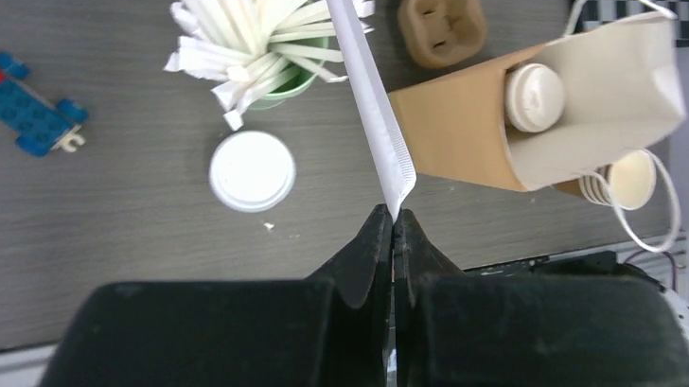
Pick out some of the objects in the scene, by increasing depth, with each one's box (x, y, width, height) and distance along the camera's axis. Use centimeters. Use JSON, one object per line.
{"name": "green cup", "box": [249, 37, 80, 74], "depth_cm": 38.8}
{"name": "white plastic lid", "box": [209, 131, 87, 82], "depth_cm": 46.4}
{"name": "white plastic lid", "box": [505, 63, 60, 69], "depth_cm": 52.1}

